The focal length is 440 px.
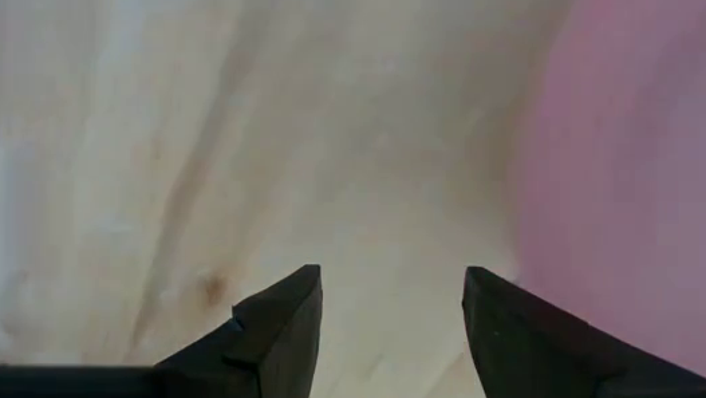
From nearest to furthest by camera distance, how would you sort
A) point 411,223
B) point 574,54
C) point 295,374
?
point 295,374 < point 574,54 < point 411,223

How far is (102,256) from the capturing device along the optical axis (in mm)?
189

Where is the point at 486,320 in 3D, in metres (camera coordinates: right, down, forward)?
(0.027, 0.025, 0.089)

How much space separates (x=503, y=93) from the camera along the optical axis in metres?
0.133

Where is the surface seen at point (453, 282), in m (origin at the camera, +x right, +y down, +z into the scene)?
(0.036, 0.030, 0.157)

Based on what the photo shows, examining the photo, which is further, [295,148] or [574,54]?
[295,148]

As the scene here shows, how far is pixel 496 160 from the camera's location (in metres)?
0.140

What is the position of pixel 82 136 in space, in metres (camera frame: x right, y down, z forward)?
(-0.109, -0.025, 0.170)

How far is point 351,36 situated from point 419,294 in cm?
9.3

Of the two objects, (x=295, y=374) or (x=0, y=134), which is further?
(x=0, y=134)

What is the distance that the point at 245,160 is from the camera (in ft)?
0.521

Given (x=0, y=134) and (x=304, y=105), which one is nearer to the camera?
(x=304, y=105)

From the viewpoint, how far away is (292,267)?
0.170 meters

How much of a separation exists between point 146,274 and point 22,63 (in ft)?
0.317

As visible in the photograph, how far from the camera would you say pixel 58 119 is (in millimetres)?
170

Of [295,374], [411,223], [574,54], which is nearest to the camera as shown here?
[295,374]

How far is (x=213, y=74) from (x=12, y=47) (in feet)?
0.279

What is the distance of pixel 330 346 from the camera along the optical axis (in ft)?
0.587

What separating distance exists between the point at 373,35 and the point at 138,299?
15.4 centimetres

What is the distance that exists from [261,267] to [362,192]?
5.4 centimetres

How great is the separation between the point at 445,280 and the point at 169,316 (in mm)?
125

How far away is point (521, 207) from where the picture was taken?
0.143 metres

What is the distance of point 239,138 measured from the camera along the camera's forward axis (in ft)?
0.514
